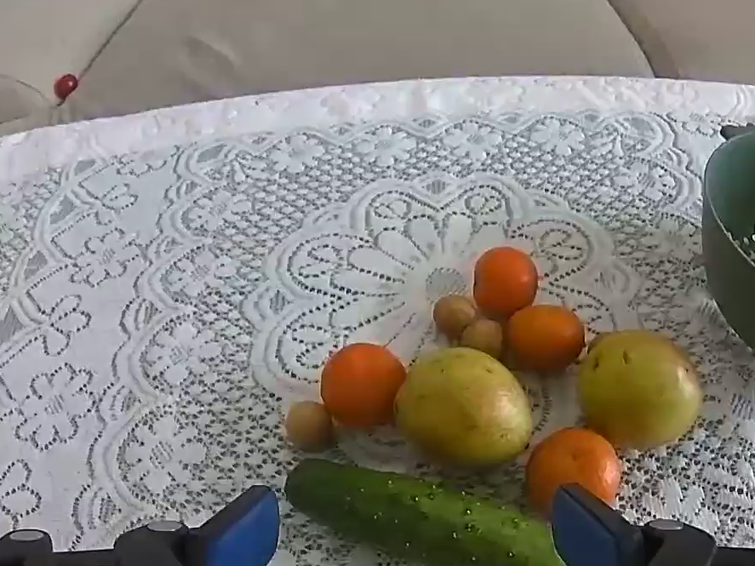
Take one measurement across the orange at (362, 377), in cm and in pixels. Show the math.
Actual span ≈ 4.6 cm
Edges: (347, 426), (373, 343)
Span in pixels = √((373 - 347)² + (426 - 343)²) = 87 px
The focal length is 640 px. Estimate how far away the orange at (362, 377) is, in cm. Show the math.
Depth = focal length · actual span / span in pixels = 640 · 4.6 / 87 = 33.8 cm
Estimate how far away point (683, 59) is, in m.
0.656
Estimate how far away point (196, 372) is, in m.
0.384
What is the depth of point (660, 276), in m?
0.417
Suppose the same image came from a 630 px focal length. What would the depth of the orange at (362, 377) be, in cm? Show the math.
Depth = focal length · actual span / span in pixels = 630 · 4.6 / 87 = 33.3 cm
